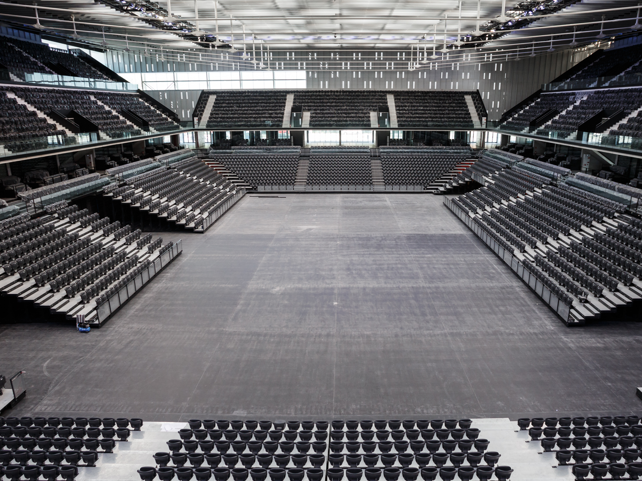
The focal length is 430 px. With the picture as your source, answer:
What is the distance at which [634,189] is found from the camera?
19603mm

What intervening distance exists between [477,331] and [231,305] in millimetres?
8611

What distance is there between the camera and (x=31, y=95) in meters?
27.5

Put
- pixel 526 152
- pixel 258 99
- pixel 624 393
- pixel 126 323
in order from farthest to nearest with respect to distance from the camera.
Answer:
1. pixel 258 99
2. pixel 526 152
3. pixel 126 323
4. pixel 624 393

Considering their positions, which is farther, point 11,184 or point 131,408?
point 11,184

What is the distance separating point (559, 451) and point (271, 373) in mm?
7035

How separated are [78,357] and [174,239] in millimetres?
11201

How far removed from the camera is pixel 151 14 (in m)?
21.8

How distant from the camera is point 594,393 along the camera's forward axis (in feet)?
35.0

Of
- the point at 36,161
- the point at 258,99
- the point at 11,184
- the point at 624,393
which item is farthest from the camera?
the point at 258,99

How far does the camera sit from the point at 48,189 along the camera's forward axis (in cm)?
2108

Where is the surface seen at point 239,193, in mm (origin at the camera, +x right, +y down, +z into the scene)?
(-6195, -3696, 33474)

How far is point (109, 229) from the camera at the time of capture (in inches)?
838

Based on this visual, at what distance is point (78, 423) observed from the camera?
9747 millimetres

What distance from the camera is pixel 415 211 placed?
2879 centimetres

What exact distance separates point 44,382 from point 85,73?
33173 millimetres

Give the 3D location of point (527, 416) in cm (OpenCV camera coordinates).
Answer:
(490, 416, 1005)

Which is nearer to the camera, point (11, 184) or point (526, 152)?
point (11, 184)

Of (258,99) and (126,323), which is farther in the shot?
(258,99)

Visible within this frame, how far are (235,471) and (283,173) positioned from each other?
99.4 ft

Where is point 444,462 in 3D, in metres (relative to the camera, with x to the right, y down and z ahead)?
(2.38, 4.26, 8.30)

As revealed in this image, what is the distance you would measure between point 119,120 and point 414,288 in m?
26.0

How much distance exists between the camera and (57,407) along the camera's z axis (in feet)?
36.2
